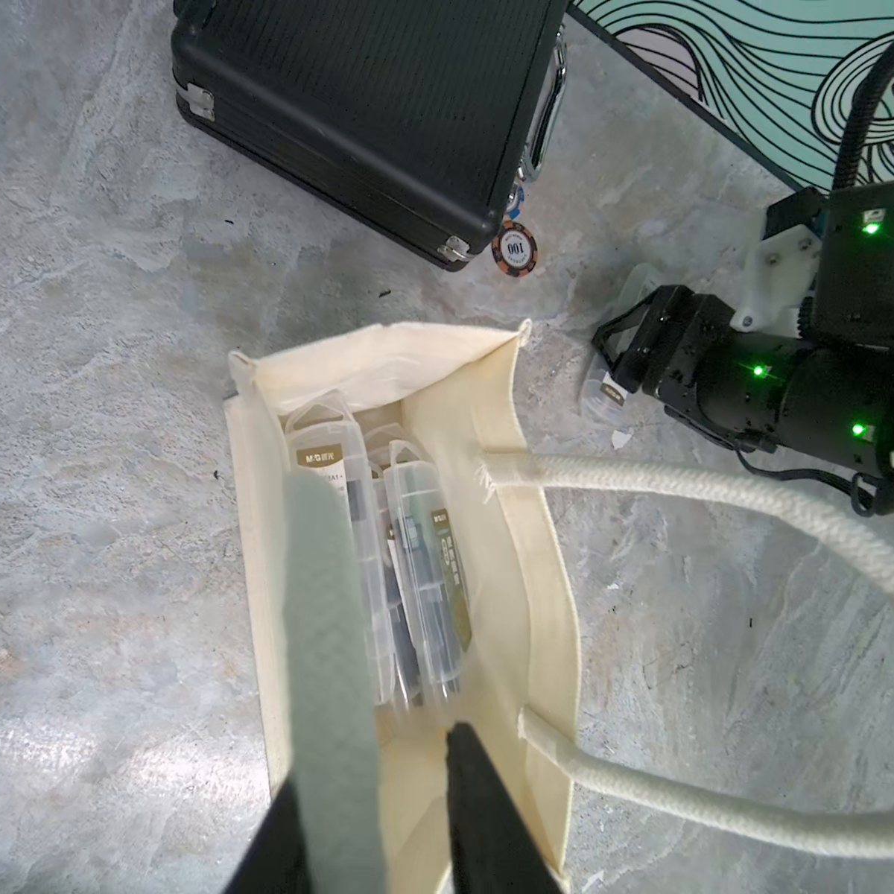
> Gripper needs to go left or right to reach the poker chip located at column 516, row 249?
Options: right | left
right
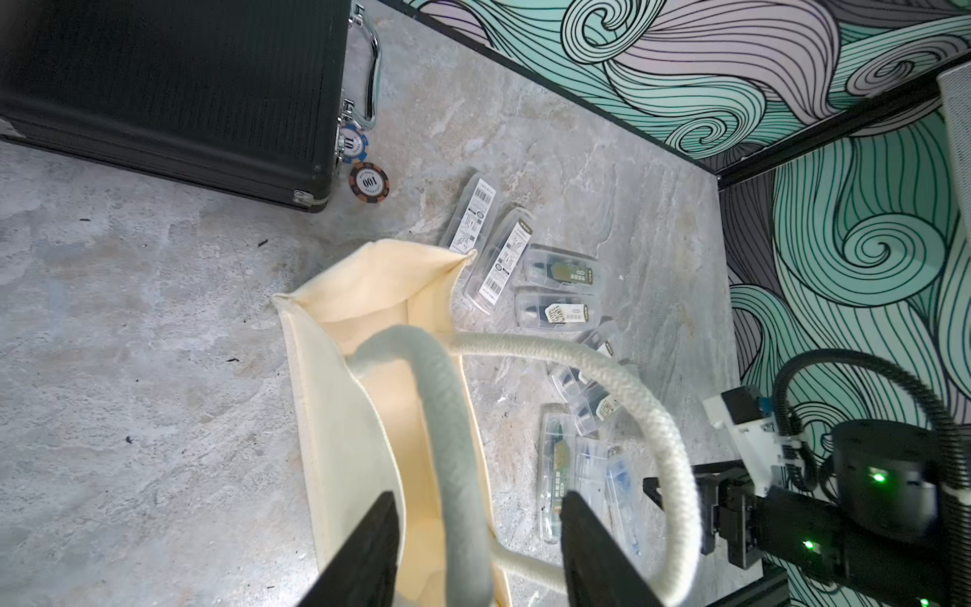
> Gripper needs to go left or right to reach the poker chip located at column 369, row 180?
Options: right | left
left
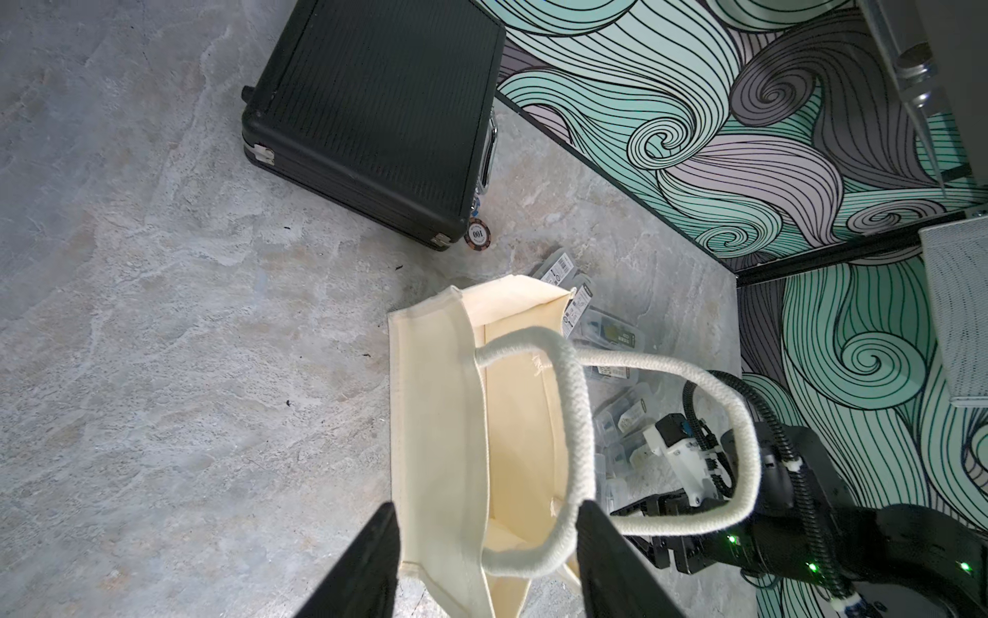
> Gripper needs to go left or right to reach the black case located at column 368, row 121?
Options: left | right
left
